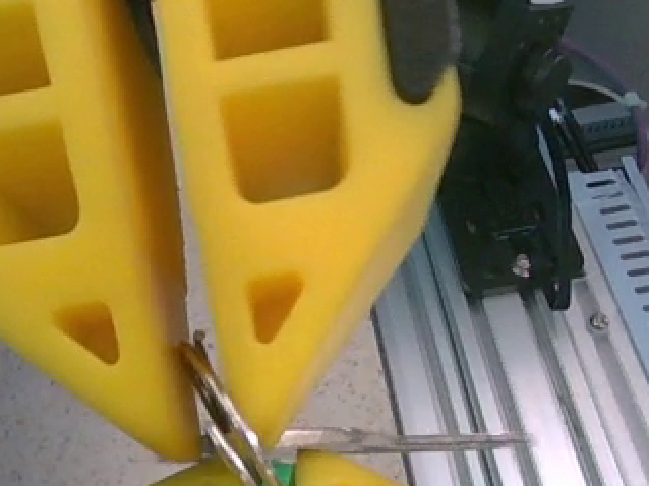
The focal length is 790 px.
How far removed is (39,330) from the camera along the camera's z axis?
0.220ft

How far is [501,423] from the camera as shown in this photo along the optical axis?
1.397 ft

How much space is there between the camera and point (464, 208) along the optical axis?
0.485 m

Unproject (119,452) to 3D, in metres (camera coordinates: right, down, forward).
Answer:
(-0.115, 0.116, 0.437)

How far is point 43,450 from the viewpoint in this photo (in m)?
0.442

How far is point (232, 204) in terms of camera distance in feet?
0.221

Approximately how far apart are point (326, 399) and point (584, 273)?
16.5cm

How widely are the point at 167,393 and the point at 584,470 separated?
383 millimetres

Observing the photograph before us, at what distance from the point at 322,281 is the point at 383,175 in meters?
0.011

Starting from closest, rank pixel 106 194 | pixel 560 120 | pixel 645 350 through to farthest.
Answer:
pixel 106 194, pixel 645 350, pixel 560 120

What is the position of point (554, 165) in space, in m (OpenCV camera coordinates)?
(0.138, -0.047, 0.490)

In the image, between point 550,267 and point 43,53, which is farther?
point 550,267

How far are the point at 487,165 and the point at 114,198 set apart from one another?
0.425 metres

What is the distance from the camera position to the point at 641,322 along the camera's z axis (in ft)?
1.470

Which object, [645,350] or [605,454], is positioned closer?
[605,454]

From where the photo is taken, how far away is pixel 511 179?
48.0 centimetres

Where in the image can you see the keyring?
(232,430)

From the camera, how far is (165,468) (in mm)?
429

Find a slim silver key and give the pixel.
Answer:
(416,442)
